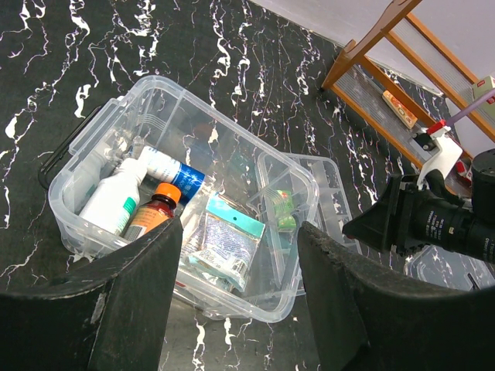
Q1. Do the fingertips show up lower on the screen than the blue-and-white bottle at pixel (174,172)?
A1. Yes

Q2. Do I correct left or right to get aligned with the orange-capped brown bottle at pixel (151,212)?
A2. Left

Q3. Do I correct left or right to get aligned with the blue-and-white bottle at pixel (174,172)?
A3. Left

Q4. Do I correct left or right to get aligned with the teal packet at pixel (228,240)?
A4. Left

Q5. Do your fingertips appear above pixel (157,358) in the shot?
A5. Yes

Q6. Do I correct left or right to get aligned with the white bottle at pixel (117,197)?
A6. Left

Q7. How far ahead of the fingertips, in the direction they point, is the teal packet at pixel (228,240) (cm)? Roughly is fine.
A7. 9 cm

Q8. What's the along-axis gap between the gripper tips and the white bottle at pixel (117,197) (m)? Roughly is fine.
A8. 0.11 m

